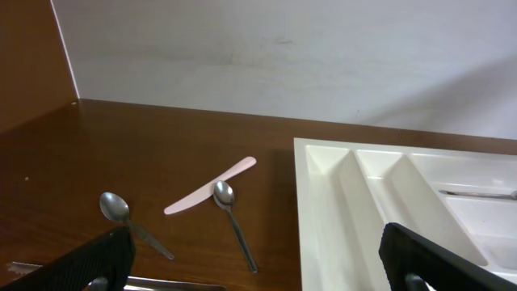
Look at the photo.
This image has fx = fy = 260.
Q: Should the TCP slide left or right to align with the spoon @ column 223, row 192?
A: left
Q: The pink knife: still ahead of the fingertips after they advance 0.5 m in the direction they face?
A: nope
Q: What is the depth gap between the gripper fingertips and the spoon @ column 223, row 192, along the approach direction only?
A: about 0.216 m
Q: Tell me whether the pink knife is left or right of the end effector.
A: left
